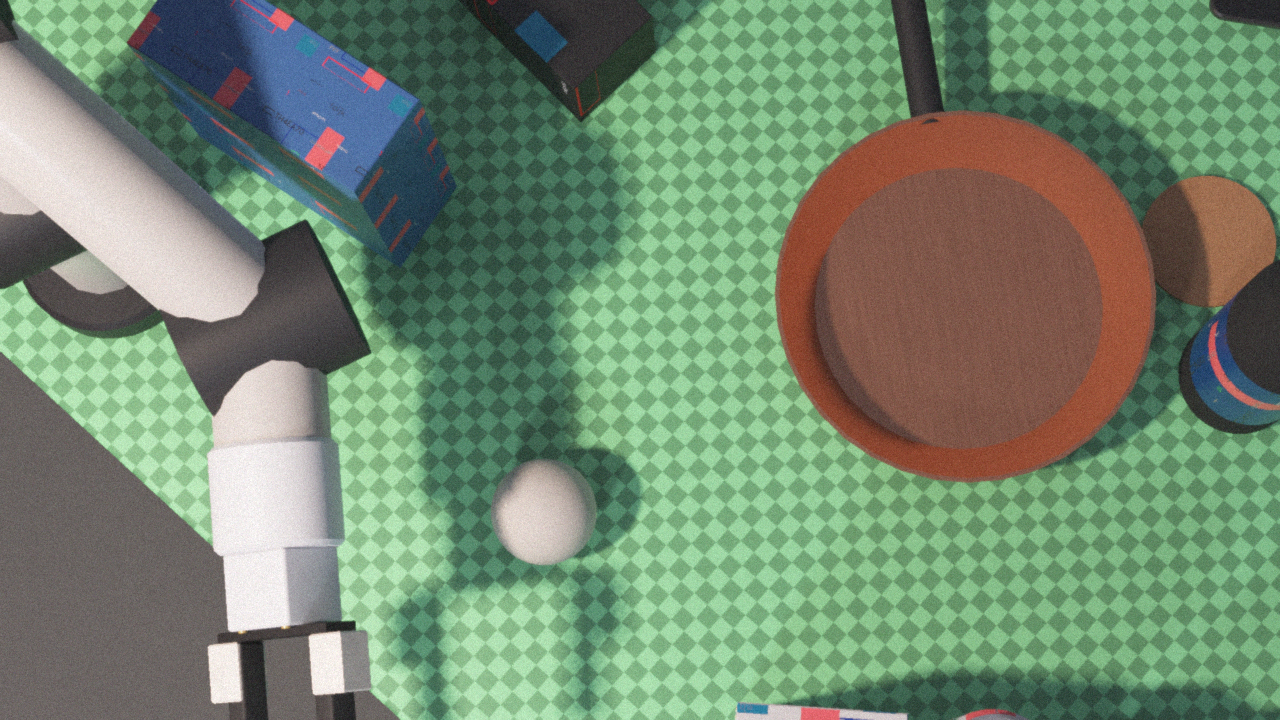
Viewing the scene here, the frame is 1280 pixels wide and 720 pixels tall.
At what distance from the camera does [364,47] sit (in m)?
1.617

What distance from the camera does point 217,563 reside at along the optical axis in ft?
8.146

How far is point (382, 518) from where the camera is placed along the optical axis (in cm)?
156.0

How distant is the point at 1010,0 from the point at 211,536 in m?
0.632

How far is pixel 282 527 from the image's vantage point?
1.329m

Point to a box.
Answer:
(301,116)

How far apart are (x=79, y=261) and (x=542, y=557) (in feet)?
1.102

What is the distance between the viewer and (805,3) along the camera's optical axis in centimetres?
161.2

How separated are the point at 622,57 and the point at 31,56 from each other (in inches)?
16.74

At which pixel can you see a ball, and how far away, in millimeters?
(543, 511), 1491 millimeters

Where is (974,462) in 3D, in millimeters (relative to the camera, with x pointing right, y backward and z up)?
(211, -1530, -65)

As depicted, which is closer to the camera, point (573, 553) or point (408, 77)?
point (573, 553)

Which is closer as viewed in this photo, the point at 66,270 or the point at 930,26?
the point at 66,270

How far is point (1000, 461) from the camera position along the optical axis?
152.6cm

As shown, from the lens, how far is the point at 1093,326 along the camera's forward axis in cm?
156.3

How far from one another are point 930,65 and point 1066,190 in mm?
120

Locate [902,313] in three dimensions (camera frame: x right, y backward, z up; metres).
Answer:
(0.170, -1.569, 0.030)

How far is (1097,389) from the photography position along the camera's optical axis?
5.049ft
